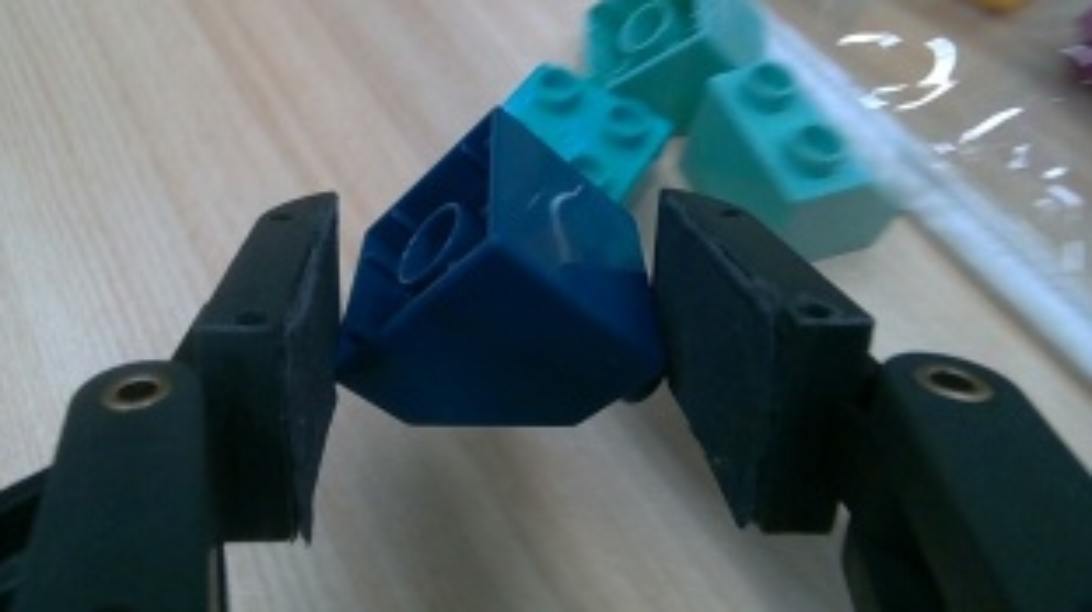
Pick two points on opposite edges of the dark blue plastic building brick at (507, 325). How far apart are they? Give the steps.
Physical size ~ 3.8 cm
Edge pixels: (407, 194), (578, 419)
Size in the image = sqrt((578 - 407)**2 + (419 - 194)**2) = 283 px
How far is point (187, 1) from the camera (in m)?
0.207
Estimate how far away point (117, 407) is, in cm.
6.4
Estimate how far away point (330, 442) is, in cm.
13.8
